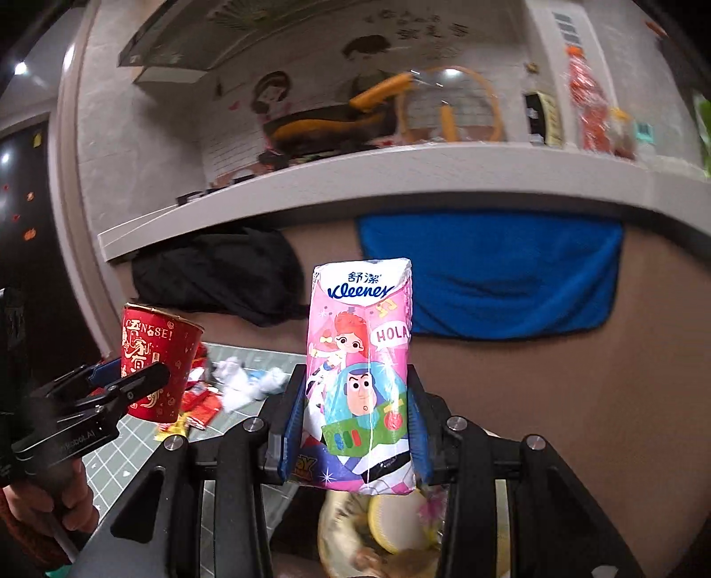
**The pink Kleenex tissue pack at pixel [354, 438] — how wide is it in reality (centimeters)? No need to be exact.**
Roughly 4 cm

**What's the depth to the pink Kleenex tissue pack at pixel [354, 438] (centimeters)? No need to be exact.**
Roughly 9 cm

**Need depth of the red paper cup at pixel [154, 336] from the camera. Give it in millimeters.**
Roughly 152 mm

